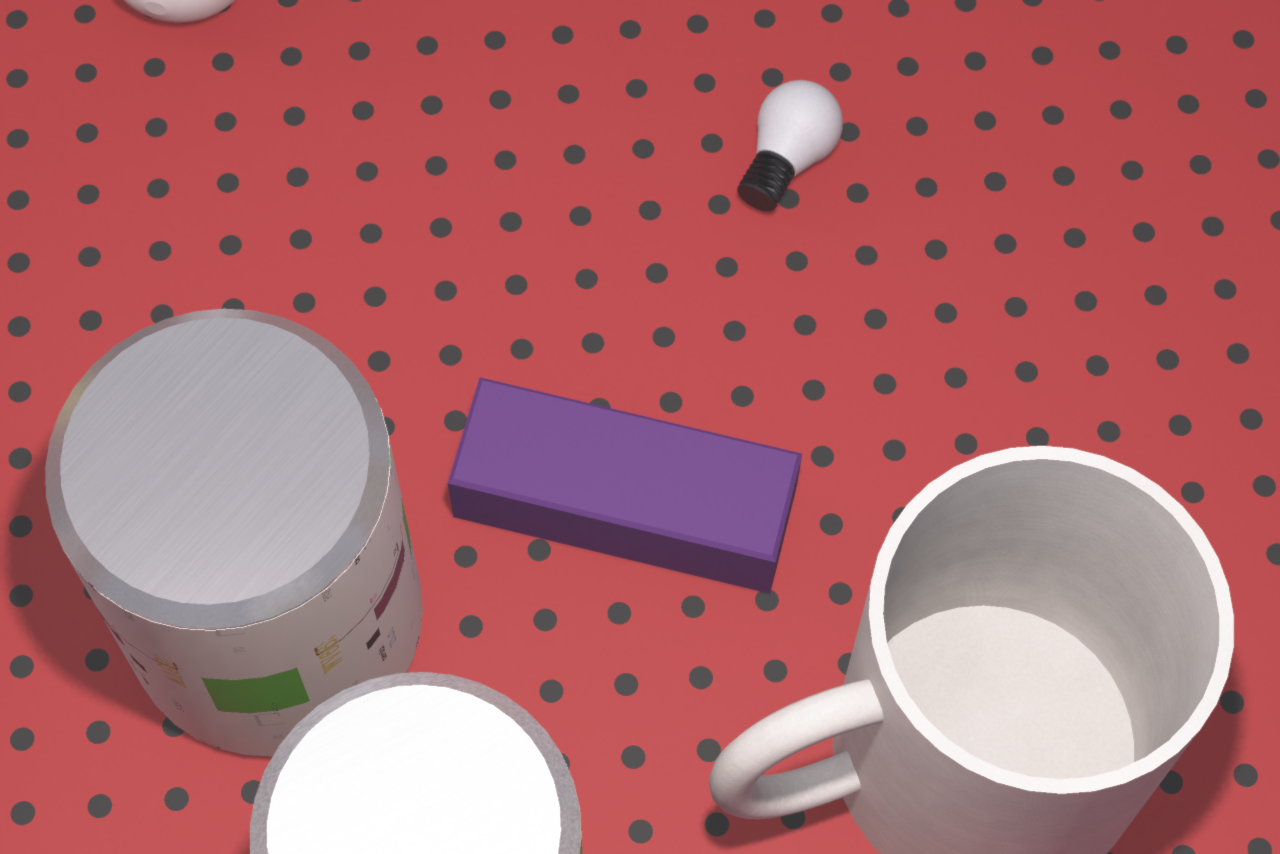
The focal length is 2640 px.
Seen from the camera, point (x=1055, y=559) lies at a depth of sixty-three centimetres.
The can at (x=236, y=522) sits fifty-six centimetres from the camera.
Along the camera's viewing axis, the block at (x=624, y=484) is sixty-five centimetres out.
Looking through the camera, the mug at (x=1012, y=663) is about sixty-six centimetres away.
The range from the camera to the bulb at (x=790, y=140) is seventy centimetres.
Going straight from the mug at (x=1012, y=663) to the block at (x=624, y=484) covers eleven centimetres.
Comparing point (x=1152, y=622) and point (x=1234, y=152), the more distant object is point (x=1234, y=152).
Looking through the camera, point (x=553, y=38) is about seventy-three centimetres away.
